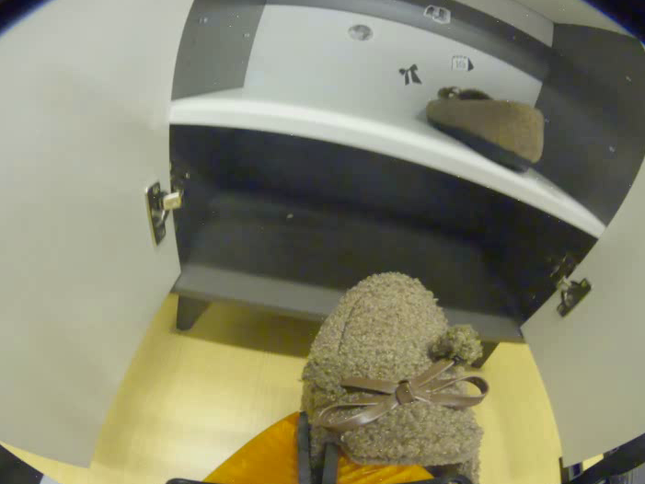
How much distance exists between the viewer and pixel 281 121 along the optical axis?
195 millimetres

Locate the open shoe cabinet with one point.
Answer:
[363,242]

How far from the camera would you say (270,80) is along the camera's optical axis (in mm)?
365

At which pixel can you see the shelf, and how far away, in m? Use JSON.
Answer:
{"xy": [363, 136], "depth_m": 0.198}

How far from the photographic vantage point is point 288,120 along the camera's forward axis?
0.194 m

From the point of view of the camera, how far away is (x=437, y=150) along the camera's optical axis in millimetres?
200

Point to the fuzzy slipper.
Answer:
[396, 371]

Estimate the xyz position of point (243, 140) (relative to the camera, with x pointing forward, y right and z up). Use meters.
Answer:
(0.405, -0.115, 0.175)

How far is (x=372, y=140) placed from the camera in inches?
7.84

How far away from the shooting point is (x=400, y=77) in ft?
1.210

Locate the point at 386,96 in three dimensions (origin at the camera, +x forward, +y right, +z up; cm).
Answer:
(39.1, 9.9, 25.5)

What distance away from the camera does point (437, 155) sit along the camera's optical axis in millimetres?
201

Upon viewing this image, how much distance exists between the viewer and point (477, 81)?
35.5 centimetres
